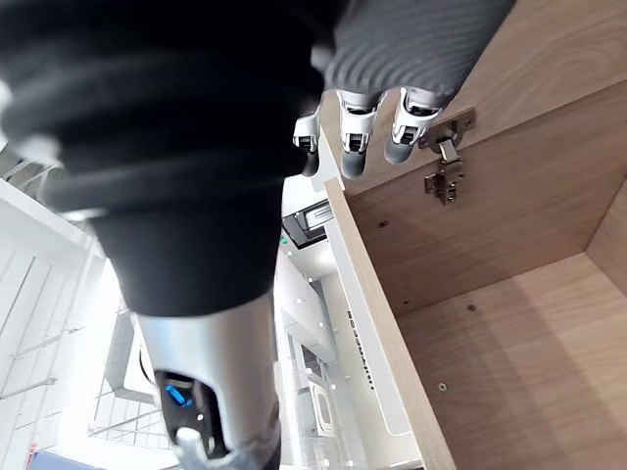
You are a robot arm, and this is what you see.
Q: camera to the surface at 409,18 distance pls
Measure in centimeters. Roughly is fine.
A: The depth is 7 centimeters.
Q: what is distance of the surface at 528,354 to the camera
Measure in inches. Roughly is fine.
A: Approximately 16 inches.
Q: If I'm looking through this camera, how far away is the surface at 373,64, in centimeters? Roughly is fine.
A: 8 centimeters from the camera.
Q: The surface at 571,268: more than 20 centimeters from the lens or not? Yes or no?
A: yes
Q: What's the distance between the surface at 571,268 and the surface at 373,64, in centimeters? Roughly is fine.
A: They're about 54 centimeters apart.
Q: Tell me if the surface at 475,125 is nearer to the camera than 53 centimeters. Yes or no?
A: yes
